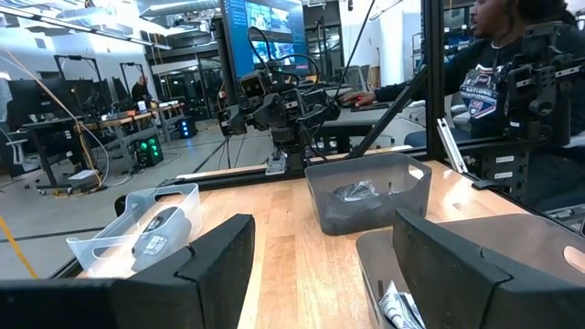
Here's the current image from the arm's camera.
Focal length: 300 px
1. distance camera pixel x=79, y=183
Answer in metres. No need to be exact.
3.26 m
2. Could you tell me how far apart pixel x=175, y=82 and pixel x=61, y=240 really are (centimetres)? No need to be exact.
316 cm
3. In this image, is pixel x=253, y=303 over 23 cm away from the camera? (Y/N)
Y
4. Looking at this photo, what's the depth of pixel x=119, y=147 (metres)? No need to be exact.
3.69 m
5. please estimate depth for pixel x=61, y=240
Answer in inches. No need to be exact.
91 in
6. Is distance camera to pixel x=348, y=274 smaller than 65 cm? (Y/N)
Y
